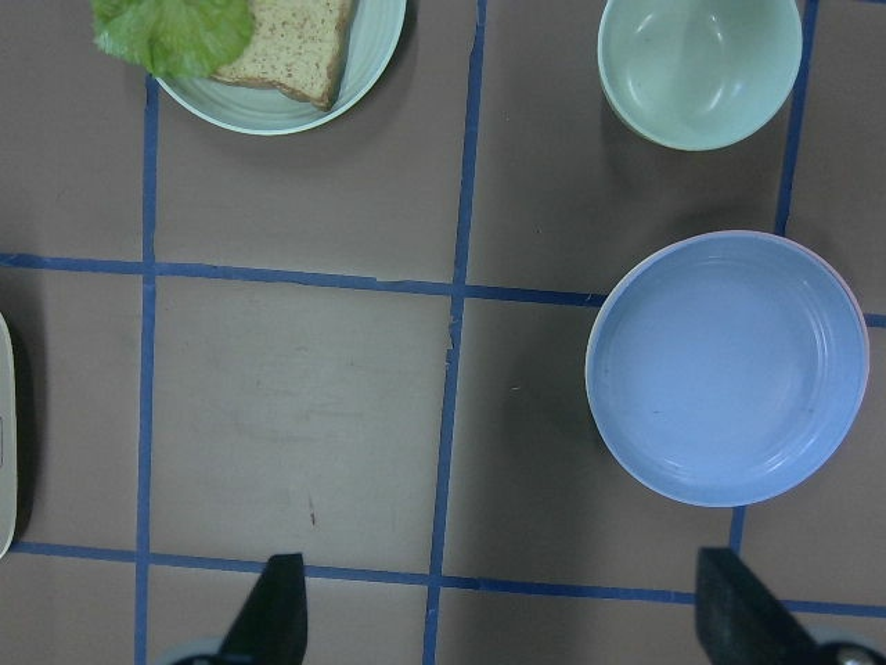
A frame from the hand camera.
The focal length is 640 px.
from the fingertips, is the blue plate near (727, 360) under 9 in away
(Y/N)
N

